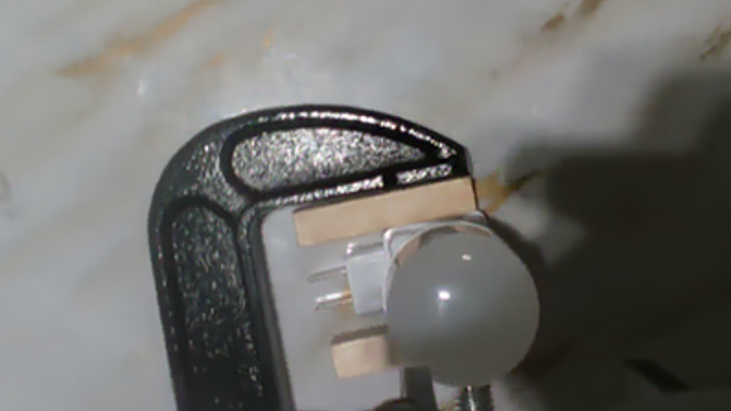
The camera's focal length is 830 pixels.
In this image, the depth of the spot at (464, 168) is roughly 35 centimeters.
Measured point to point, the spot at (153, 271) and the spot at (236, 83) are 9 centimeters apart.
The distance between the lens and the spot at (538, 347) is 37 centimeters.
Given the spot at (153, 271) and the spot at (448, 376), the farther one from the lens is the spot at (153, 271).
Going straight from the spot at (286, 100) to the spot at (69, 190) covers 10 centimeters.
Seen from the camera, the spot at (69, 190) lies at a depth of 37 centimeters.
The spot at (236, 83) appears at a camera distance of 36 centimeters.
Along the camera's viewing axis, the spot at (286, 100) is 36 centimeters out.
